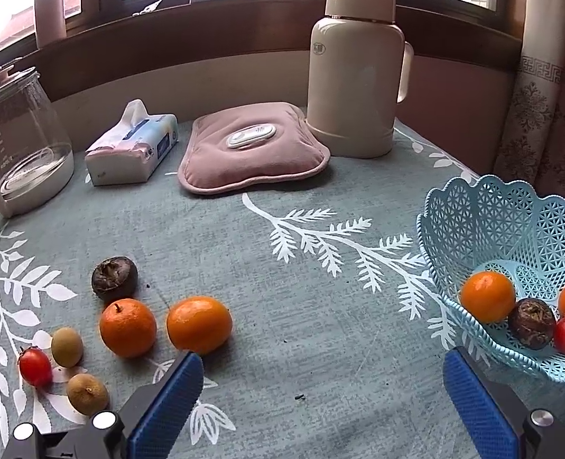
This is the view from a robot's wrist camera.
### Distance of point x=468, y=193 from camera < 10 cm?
nope

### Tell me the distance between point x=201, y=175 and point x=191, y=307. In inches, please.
~7.6 in

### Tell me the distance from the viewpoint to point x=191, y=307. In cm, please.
About 18.8 cm.

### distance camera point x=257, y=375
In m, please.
0.181 m from the camera.

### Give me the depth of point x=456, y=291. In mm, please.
211 mm.

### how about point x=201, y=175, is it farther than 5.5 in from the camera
yep

